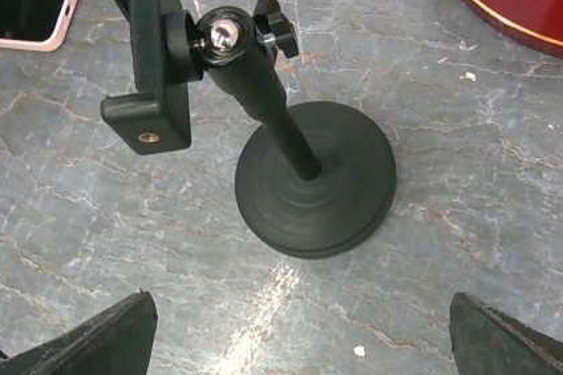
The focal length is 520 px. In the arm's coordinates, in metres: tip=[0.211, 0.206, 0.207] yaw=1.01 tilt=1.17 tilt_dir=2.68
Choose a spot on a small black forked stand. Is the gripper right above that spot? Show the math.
Small black forked stand: pixel (315, 177)
Where the gripper would land: (372, 350)
Offset right in the picture ≈ -0.030 m
Offset up in the picture ≈ 0.110 m
Picture right, in the arm's axes = (cos(yaw), sin(yaw)) = (cos(1.01), sin(1.01)) = (0.532, 0.847)
Picture up, in the arm's axes = (-sin(yaw), cos(yaw)) = (-0.847, 0.532)
Move = offset right × picture right + offset up × picture up = -0.030 × (0.532, 0.847) + 0.110 × (-0.847, 0.532) = (-0.109, 0.033) m
Target = tip + move = (0.211, 0.206) + (-0.109, 0.033) = (0.102, 0.239) m
Distance to move = √((-0.109)² + 0.033²) = 0.114 m
Lined up (within 0.02 m)? 0.114 ≥ 0.02, so no
